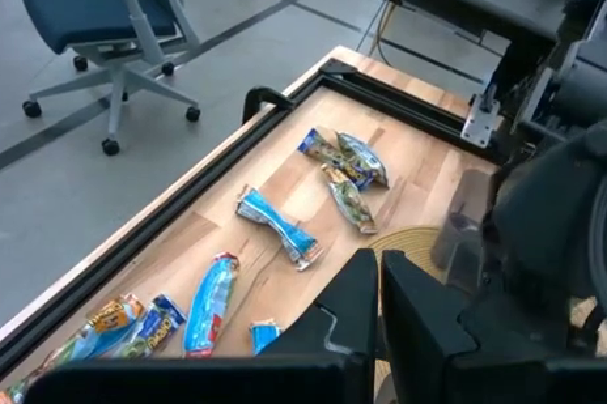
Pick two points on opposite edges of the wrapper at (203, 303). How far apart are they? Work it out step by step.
Real size ≈ 3.5 cm
Edge pixels: (192, 300), (225, 311)
Size in pixels = √((225 - 192)² + (311 - 300)²) = 35 px
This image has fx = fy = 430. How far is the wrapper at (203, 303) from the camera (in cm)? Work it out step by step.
Depth = focal length × real size / size in pixels = 430 × 3.5 / 35 = 43.0 cm
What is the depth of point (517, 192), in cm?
19.0
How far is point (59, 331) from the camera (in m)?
0.403
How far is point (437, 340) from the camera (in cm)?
6.2
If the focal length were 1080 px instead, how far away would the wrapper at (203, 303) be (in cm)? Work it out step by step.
Depth = focal length × real size / size in pixels = 1080 × 3.5 / 35 = 108.0 cm
